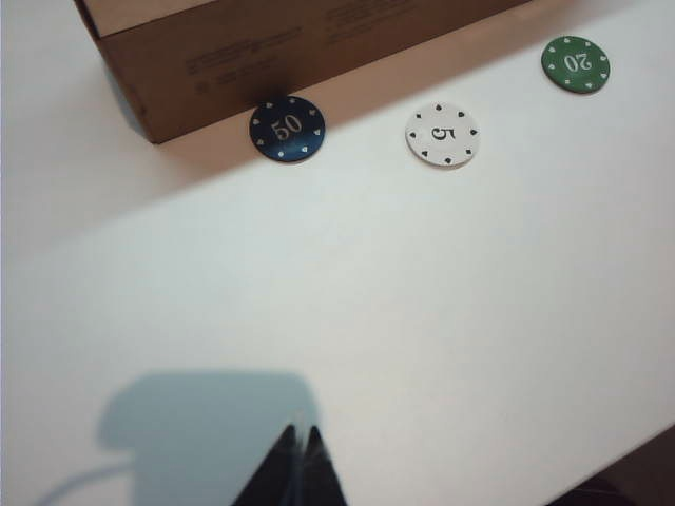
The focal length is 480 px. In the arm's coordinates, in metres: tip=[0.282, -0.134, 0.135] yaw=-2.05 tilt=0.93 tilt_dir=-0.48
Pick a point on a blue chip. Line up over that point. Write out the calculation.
Blue chip: at (287, 127)
Going straight down, the gripper lands at: (319, 458)
Error right in the picture ≈ -0.023 m
Error up in the picture ≈ 0.154 m
Picture right, in the arm's axes = (cos(yaw), sin(yaw)) = (cos(-2.05), sin(-2.05)) = (-0.461, -0.887)
Picture up, in the arm's axes = (-sin(yaw), cos(yaw)) = (0.887, -0.461)
Move = error right × picture right + error up × picture up = -0.023 × (-0.461, -0.887) + 0.154 × (0.887, -0.461) = (0.147, -0.051) m
Goal = tip + move = (0.282, -0.134) + (0.147, -0.051) = (0.429, -0.185) m
Length of the move = √(0.147² + (-0.051)²) = 0.156 m
Lined up already (within 0.02 m)? 0.156 ≥ 0.02, so no
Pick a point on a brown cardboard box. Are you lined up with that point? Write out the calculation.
Brown cardboard box: at (193, 62)
Going straight down, the gripper lands at: (319, 458)
Error right in the picture ≈ -0.058 m
Error up in the picture ≈ 0.151 m
Picture right, in the arm's axes = (cos(yaw), sin(yaw)) = (cos(-2.05), sin(-2.05)) = (-0.461, -0.887)
Picture up, in the arm's axes = (-sin(yaw), cos(yaw)) = (0.887, -0.461)
Move = error right × picture right + error up × picture up = -0.058 × (-0.461, -0.887) + 0.151 × (0.887, -0.461) = (0.161, -0.018) m
Goal = tip + move = (0.282, -0.134) + (0.161, -0.018) = (0.443, -0.152) m
Length of the move = √(0.161² + (-0.018)²) = 0.162 m
Lined up (within 0.02 m)? 0.162 ≥ 0.02, so no
